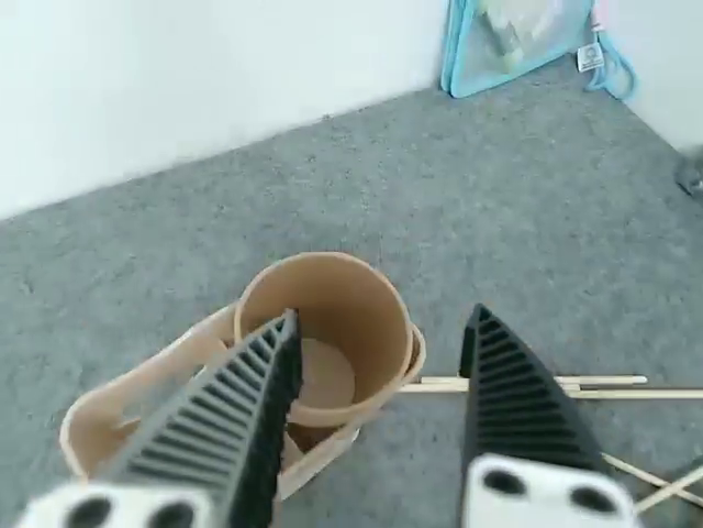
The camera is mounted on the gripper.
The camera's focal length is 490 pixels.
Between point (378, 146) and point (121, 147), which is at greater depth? point (378, 146)
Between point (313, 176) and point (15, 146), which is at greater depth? point (313, 176)
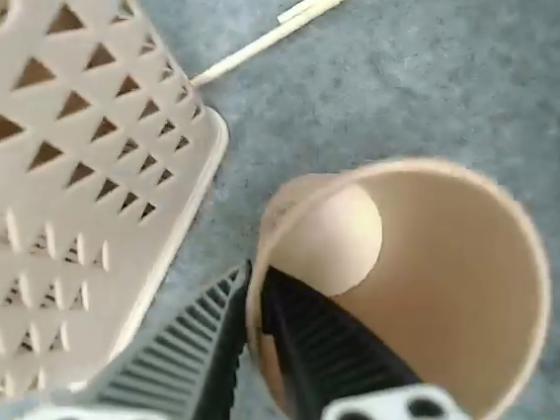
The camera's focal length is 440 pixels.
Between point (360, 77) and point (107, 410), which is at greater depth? point (360, 77)
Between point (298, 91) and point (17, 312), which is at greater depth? point (298, 91)
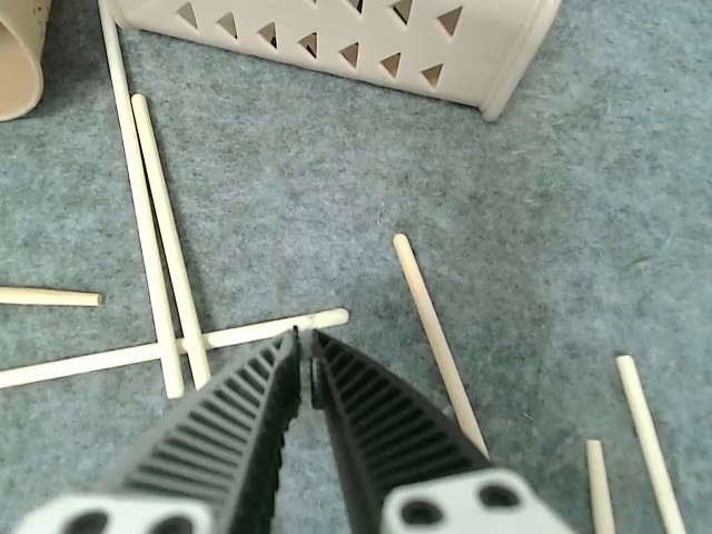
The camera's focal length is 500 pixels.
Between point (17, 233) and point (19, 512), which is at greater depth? point (17, 233)
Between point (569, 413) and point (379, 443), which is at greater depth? point (569, 413)
